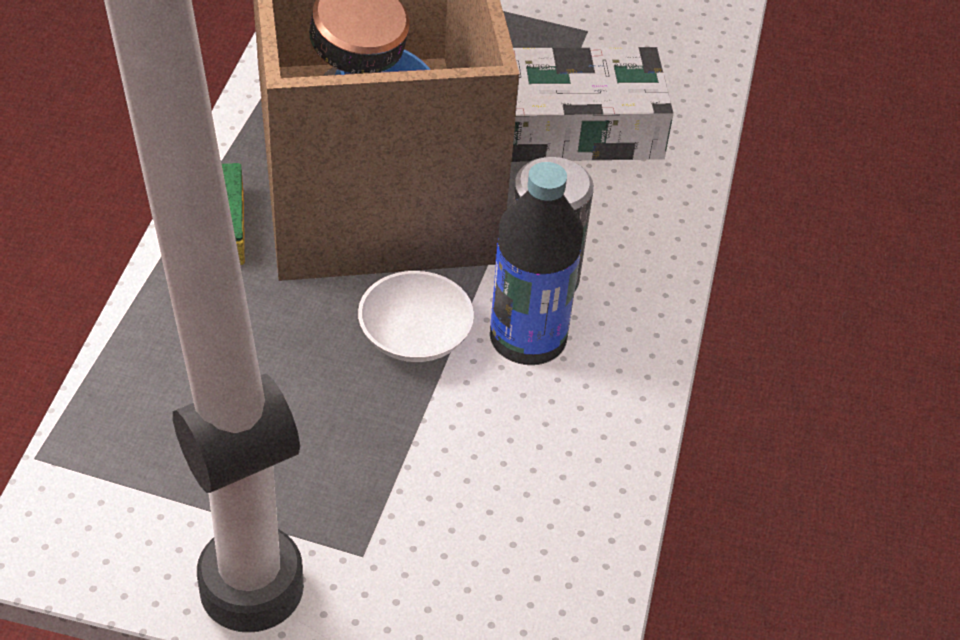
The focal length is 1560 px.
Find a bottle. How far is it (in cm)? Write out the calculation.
Location: (536, 270)
Edge pixels: (496, 259), (577, 267)
Size in pixels = √((577 − 496)² + (267 − 259)²) = 81 px
Actual size ≈ 6.6 cm
Distance from the camera = focal length × actual size / size in pixels = 1560 × 6.6 / 81 = 127.1 cm
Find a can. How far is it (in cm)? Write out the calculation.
Location: (359, 34)
Edge pixels: (309, 37), (406, 37)
Size in pixels = 406 − 309 = 97 px
Actual size ≈ 8.4 cm
Distance from the camera = focal length × actual size / size in pixels = 1560 × 8.4 / 97 = 135.1 cm
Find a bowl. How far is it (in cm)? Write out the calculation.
Location: (415, 316)
Edge pixels: (359, 316), (473, 316)
Size in pixels = 473 − 359 = 114 px
Actual size ≈ 9.7 cm
Distance from the camera = focal length × actual size / size in pixels = 1560 × 9.7 / 114 = 132.7 cm
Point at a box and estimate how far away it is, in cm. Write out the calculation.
Location: (591, 104)
Edge pixels: (591, 48), (592, 160)
Size in pixels = √((592 − 591)² + (160 − 48)²) = 112 px
Actual size ≈ 11.2 cm
Distance from the camera = focal length × actual size / size in pixels = 1560 × 11.2 / 112 = 156.0 cm
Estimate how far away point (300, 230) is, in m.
1.33
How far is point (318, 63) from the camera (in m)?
1.57
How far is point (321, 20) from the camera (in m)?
1.34
